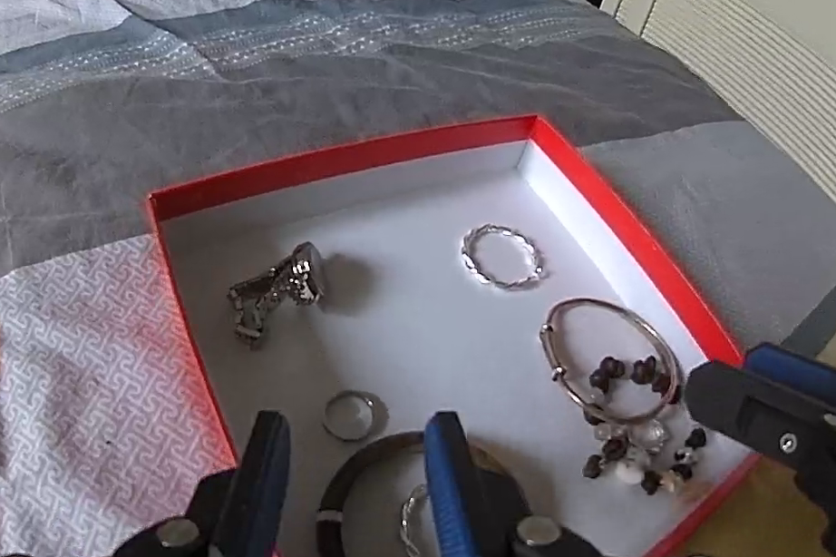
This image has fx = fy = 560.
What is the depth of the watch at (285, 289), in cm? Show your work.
Real size ≈ 4.1 cm
Opposite edges: (234, 321), (320, 268)
Size in the image = sqrt((320 - 234)^2 + (321 - 268)^2) = 101 px
Distance from the camera = focal length * real size / size in the image = 560 * 4.1 / 101 = 22.7 cm
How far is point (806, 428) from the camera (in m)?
0.102
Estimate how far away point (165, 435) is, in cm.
18.7
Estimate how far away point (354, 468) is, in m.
0.185
